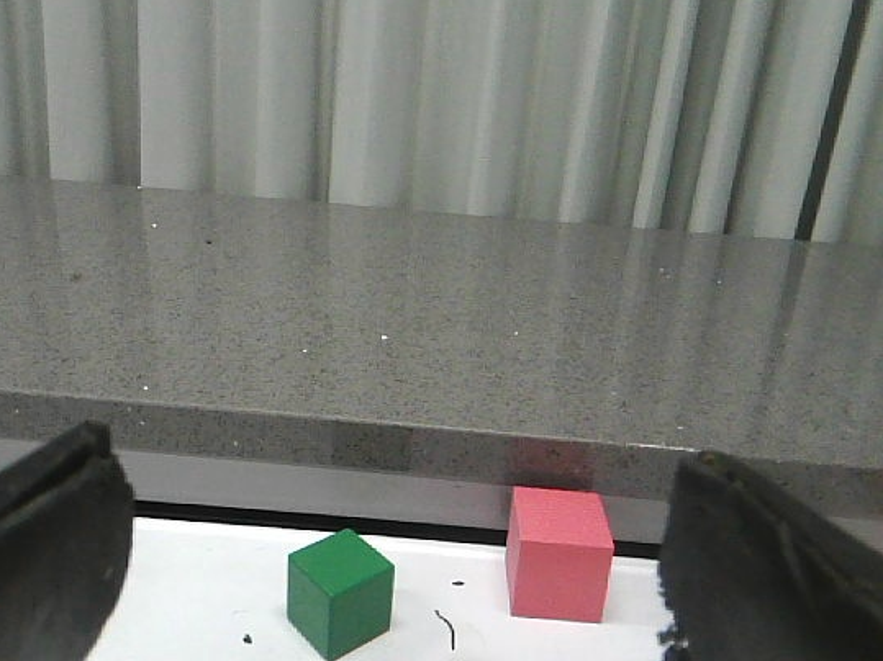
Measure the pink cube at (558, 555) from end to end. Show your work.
Real size: about 8.1 cm
Endpoints: (554, 617), (564, 491)
Apparent size = sqrt((564 - 554)^2 + (617 - 491)^2) = 126 px
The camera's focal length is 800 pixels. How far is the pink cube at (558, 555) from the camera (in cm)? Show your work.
Depth = focal length * real size / apparent size = 800 * 8.1 / 126 = 51.4 cm
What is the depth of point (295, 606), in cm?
49.9
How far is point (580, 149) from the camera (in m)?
1.140
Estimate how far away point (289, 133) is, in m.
1.170
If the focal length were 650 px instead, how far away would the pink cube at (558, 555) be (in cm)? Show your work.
Depth = focal length * real size / apparent size = 650 * 8.1 / 126 = 41.8 cm
